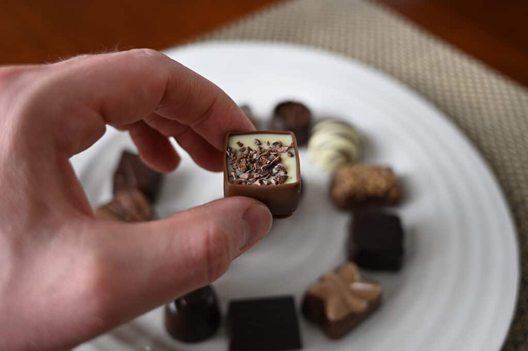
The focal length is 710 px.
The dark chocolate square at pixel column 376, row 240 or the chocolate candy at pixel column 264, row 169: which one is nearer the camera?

The chocolate candy sits closer.

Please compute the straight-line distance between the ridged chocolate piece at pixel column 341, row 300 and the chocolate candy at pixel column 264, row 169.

I'd say 9 centimeters.

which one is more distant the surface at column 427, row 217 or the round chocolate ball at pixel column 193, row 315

That would be the surface at column 427, row 217.

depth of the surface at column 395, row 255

About 32 centimeters.

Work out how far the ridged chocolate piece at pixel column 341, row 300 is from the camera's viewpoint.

Approximately 31 centimeters.

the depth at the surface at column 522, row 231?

The camera is 34 centimeters from the surface at column 522, row 231.

